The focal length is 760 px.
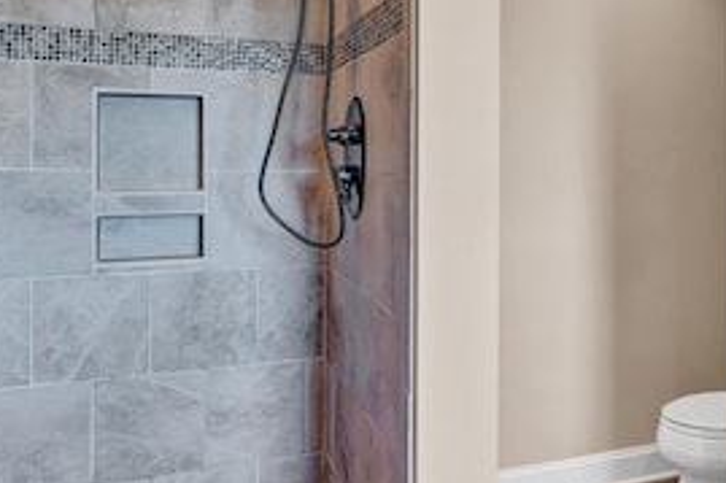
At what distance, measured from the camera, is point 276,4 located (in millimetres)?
2392

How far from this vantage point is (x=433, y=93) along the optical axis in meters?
1.50

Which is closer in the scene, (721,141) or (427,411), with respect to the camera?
(427,411)

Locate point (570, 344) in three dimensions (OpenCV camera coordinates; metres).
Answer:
(0.79, 0.38, 2.79)

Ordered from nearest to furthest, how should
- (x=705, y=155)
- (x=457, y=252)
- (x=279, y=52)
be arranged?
(x=457, y=252) < (x=279, y=52) < (x=705, y=155)

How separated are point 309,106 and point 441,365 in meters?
1.17

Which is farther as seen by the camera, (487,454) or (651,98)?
(651,98)

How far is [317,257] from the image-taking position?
2.52 meters

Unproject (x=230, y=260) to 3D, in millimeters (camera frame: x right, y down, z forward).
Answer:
(-384, 47, 2455)

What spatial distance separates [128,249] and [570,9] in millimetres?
1705

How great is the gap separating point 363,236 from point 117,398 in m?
0.93

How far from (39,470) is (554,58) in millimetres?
2066

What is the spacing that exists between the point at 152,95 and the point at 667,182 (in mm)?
1883

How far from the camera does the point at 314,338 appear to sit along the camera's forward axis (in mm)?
2533

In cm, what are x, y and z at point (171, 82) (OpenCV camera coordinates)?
(-55, -48, 236)

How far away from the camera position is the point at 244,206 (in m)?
2.45

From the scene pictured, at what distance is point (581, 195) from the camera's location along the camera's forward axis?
2.74 meters

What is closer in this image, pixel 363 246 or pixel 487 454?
pixel 487 454

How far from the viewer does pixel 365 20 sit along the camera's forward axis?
1.93m

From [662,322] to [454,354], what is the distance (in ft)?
5.38

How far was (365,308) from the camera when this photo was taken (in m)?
1.98

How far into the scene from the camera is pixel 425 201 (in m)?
1.52

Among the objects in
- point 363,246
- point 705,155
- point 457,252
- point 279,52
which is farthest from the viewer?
point 705,155
